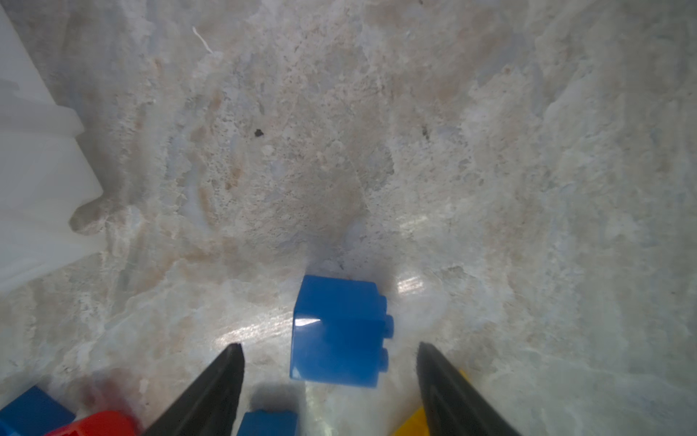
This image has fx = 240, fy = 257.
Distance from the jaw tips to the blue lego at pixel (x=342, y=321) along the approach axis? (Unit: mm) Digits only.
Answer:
10
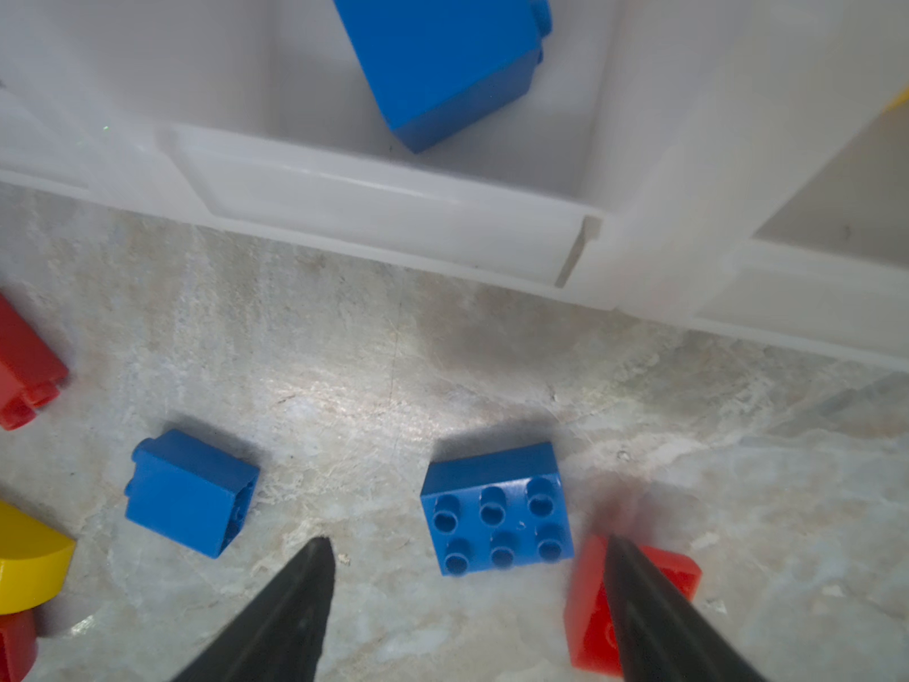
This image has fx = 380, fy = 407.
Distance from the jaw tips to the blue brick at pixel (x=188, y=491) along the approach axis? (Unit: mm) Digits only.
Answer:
43
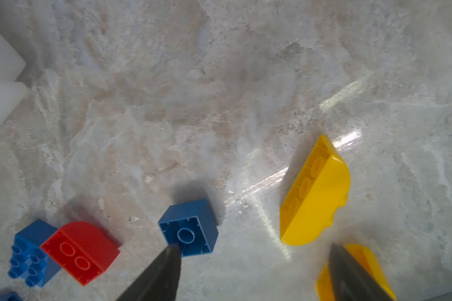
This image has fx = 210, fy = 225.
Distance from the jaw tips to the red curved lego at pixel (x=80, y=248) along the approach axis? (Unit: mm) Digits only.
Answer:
53
